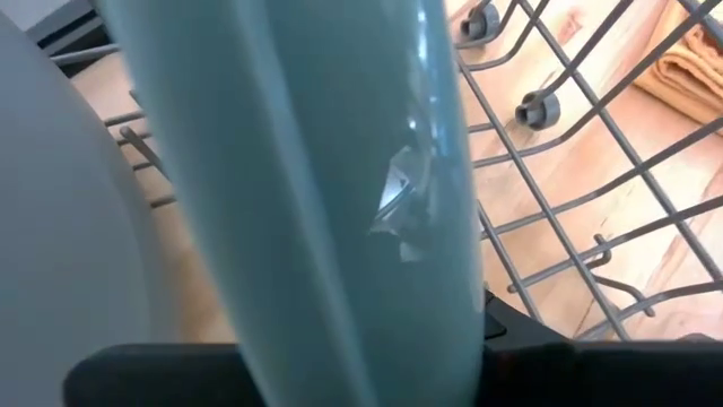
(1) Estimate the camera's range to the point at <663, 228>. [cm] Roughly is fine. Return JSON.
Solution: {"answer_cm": 24}
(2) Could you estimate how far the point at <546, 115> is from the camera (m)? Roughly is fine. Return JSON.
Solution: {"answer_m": 0.25}
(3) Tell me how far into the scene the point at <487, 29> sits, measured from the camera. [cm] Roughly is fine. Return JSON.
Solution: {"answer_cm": 28}
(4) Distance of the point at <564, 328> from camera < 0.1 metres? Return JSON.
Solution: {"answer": false}
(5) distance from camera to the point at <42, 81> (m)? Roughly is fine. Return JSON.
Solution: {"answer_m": 0.13}
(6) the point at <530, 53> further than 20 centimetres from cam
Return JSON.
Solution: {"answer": true}
